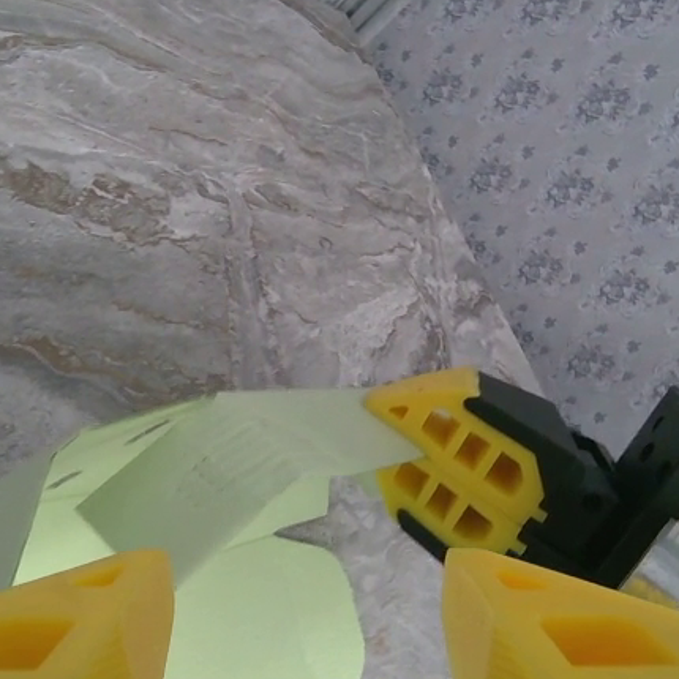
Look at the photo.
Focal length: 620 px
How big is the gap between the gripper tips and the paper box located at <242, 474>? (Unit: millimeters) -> 50
